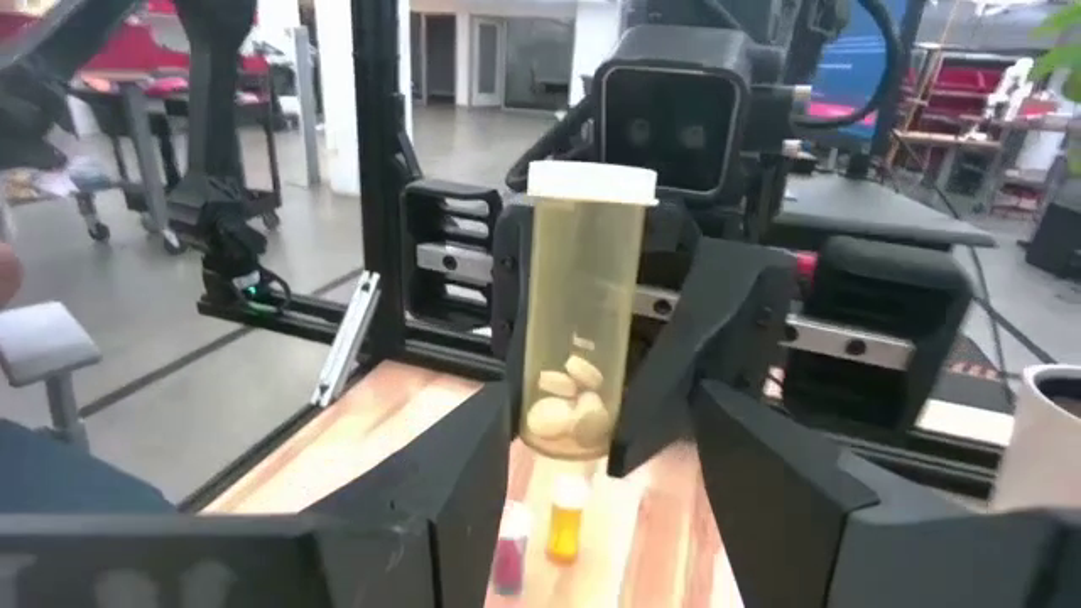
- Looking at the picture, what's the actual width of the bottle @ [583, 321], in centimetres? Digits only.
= 2.2
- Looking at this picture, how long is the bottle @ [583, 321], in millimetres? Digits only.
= 63
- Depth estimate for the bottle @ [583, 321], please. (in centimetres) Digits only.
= 11.2
